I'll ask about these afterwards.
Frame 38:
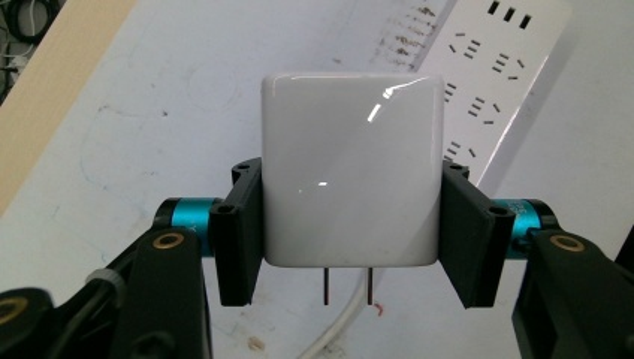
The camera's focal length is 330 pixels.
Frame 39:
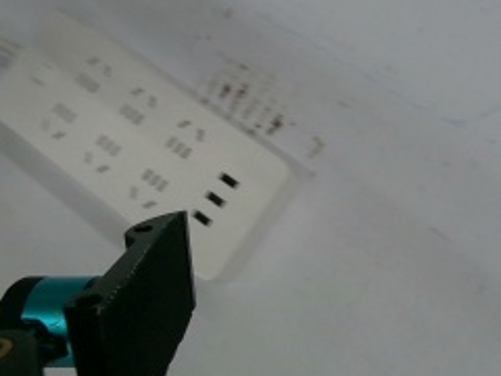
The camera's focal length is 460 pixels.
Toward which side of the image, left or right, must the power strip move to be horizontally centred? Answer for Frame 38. left
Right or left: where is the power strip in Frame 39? left
